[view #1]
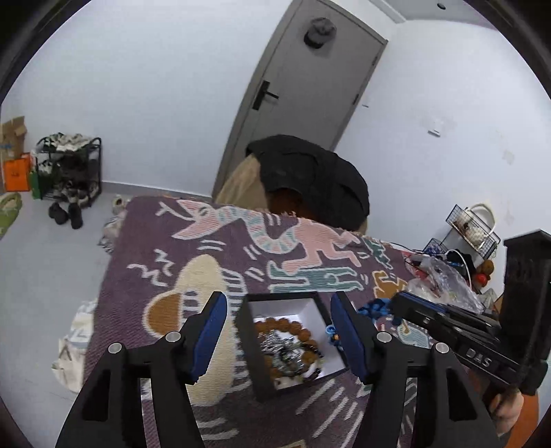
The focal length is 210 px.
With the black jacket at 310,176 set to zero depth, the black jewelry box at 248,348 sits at -44.5 cm.
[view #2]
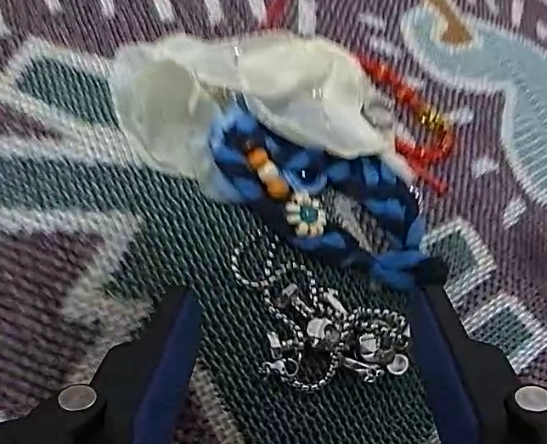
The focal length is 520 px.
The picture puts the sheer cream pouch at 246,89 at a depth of 13.8 cm.
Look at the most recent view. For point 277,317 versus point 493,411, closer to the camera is point 493,411.
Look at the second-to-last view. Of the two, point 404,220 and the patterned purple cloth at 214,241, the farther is point 404,220.
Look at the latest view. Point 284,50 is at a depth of 16.1 cm.
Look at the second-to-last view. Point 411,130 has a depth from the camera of 101.3 cm.
